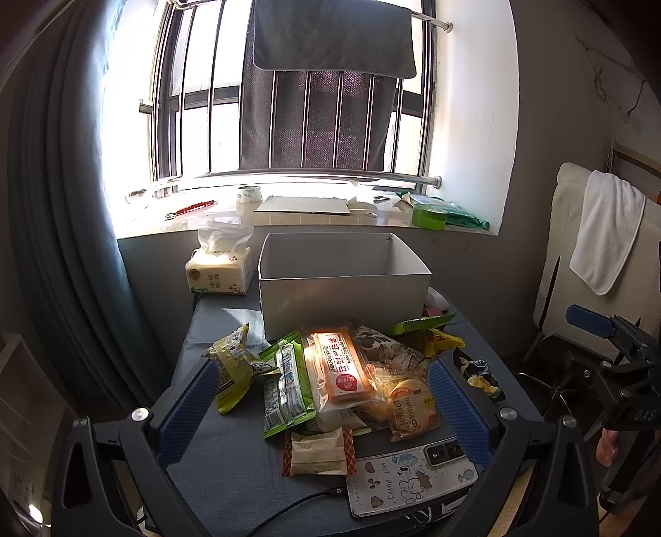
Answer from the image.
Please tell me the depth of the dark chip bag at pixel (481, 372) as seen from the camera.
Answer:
about 31.0 cm
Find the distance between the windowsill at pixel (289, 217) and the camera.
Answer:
about 64.2 cm
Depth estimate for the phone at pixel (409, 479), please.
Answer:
about 21.2 cm
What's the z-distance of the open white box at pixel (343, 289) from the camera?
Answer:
about 39.2 cm
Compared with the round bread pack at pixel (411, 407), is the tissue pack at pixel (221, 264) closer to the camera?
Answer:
nope
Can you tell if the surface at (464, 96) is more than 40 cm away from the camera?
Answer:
yep
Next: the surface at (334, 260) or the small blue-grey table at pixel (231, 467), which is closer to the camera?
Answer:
the small blue-grey table at pixel (231, 467)
